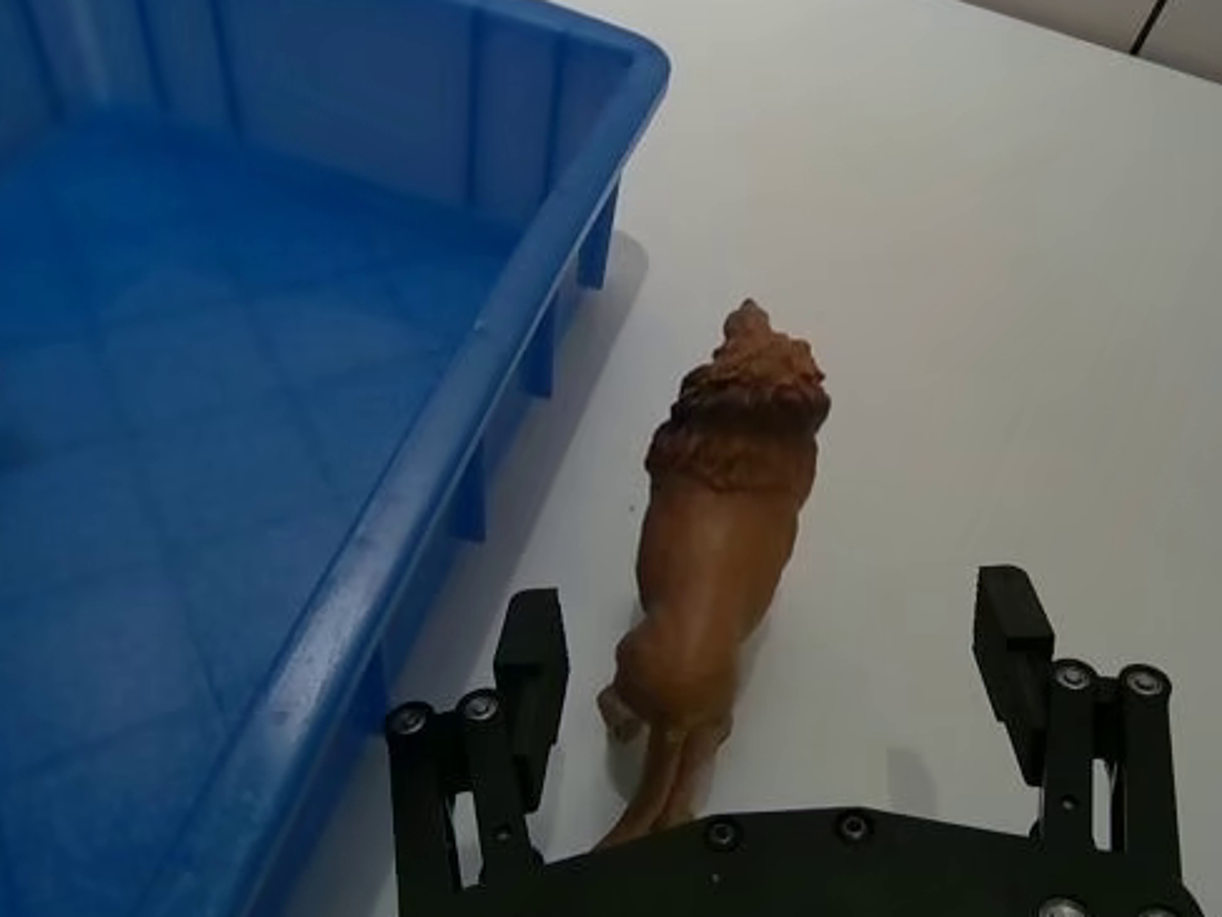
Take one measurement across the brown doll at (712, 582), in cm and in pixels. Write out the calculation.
True size ≈ 2.6 cm
Endpoints: (637, 560), (769, 600)
Size in pixels = √((769 − 637)² + (600 − 560)²) = 138 px
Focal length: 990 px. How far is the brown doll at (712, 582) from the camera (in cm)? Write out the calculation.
Distance from the camera = focal length × true size / size in pixels = 990 × 2.6 / 138 = 18.7 cm
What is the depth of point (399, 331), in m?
0.266
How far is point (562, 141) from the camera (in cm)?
28.0
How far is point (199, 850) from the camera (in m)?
0.115
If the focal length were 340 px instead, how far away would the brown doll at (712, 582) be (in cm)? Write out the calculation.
Distance from the camera = focal length × true size / size in pixels = 340 × 2.6 / 138 = 6.4 cm
